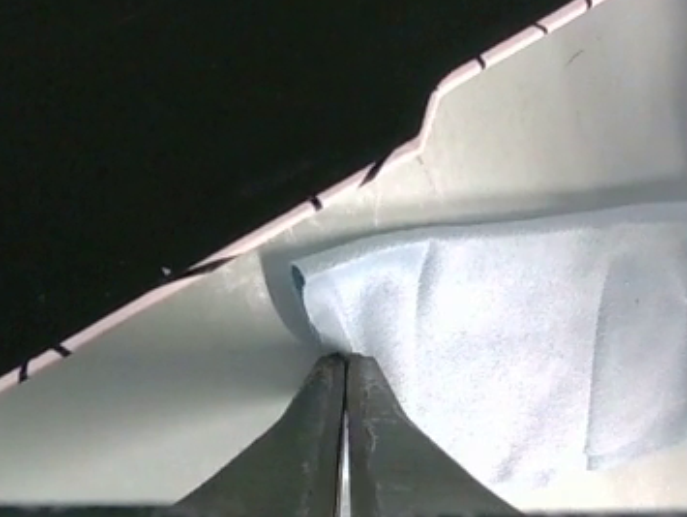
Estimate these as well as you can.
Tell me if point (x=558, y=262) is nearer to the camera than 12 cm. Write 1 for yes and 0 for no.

0

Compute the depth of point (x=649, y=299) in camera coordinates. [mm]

Roughly 193 mm.

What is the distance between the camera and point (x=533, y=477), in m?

0.187 m, roughly.

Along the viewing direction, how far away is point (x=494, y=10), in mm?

Around 117 mm.

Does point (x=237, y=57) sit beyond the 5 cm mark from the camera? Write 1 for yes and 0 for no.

1

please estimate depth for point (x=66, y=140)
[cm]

10.4 cm from the camera.

